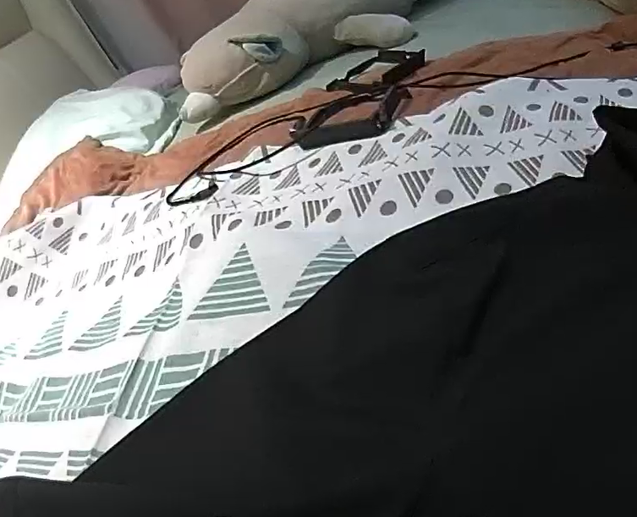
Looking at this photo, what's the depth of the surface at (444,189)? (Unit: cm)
~39.3 centimeters
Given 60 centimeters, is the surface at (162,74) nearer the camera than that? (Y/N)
N
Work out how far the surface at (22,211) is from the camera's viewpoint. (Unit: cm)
~74.7 centimeters
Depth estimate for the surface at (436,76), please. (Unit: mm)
~592 millimeters
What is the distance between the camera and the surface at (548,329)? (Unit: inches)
~9.1 inches
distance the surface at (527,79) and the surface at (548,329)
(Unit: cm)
~33.8 centimeters
